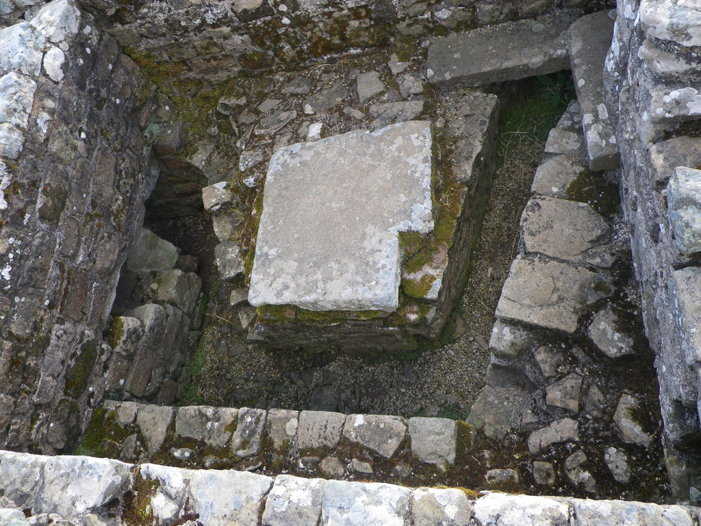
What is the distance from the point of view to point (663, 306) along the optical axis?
2.07 m

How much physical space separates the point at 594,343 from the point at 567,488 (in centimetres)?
69

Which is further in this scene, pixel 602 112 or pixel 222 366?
pixel 222 366

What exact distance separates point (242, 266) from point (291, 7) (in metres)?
1.73

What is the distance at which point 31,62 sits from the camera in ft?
9.44

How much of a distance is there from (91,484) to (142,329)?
1517 mm

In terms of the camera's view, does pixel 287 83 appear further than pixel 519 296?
Yes

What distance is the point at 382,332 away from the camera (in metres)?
3.00

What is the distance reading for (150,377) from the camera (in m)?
3.39

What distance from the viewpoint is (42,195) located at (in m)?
2.82

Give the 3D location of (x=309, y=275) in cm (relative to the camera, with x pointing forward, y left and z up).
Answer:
(287, 23, -7)

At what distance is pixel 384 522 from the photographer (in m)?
1.71

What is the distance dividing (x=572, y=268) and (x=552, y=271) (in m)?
0.10

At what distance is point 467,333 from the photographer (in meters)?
3.13

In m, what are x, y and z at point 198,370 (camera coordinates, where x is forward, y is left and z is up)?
(3.65, 1.08, -0.76)

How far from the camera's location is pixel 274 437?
2691mm

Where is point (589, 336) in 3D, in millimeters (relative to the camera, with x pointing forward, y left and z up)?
(2543, -1180, -364)

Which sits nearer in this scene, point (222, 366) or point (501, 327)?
point (501, 327)

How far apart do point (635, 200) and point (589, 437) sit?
1.13 meters

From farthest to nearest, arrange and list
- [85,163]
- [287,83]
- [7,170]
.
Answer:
1. [287,83]
2. [85,163]
3. [7,170]

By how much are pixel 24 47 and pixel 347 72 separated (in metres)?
1.97

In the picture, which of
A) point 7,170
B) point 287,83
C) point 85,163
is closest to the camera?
point 7,170

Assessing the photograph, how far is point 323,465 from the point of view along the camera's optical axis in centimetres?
254
